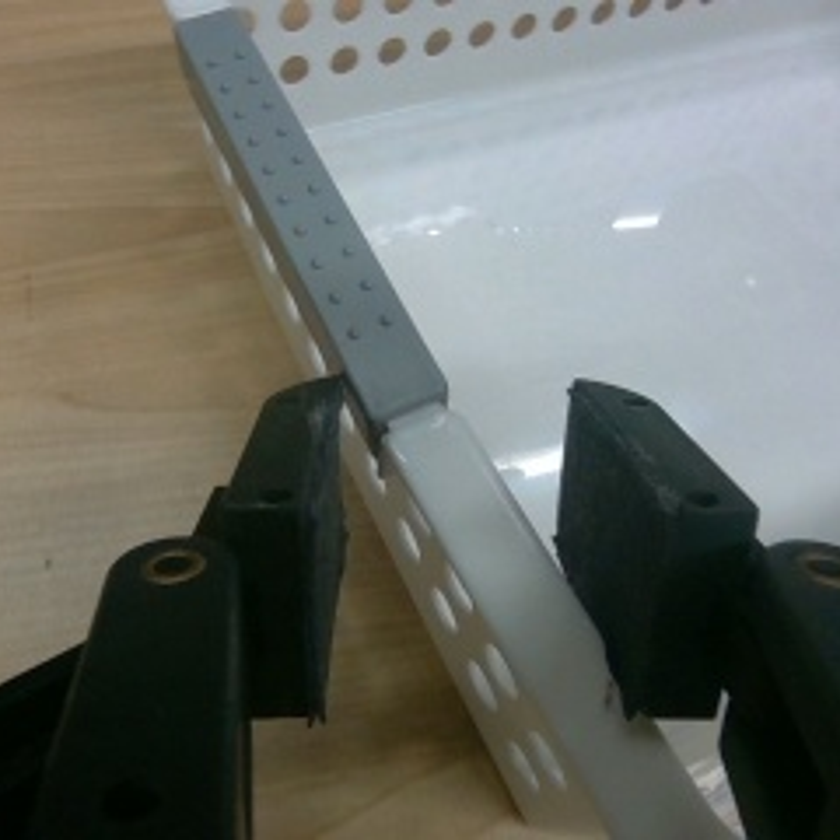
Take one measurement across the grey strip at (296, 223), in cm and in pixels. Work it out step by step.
Real size ≈ 1.5 cm
Endpoints: (268, 239), (341, 199)
Apparent size = √((341 - 268)² + (239 - 199)²) = 83 px
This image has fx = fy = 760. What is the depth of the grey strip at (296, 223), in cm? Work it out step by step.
Distance = focal length · real size / apparent size = 760 · 1.5 / 83 = 13.7 cm
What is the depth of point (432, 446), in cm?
10.3
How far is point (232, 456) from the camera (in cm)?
17.5
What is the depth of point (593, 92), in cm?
25.0
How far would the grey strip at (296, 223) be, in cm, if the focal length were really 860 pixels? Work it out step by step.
Distance = focal length · real size / apparent size = 860 · 1.5 / 83 = 15.5 cm
